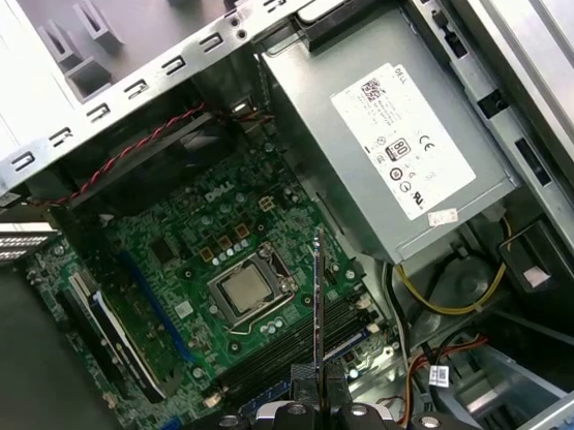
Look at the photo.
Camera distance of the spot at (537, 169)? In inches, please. The depth is 8.1 in.
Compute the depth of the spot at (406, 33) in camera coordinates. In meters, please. 0.219 m.
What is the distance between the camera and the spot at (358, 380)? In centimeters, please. 35.4 cm.
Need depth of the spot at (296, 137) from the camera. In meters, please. The depth is 0.285 m.
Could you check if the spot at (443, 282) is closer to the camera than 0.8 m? yes
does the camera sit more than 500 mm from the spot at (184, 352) no
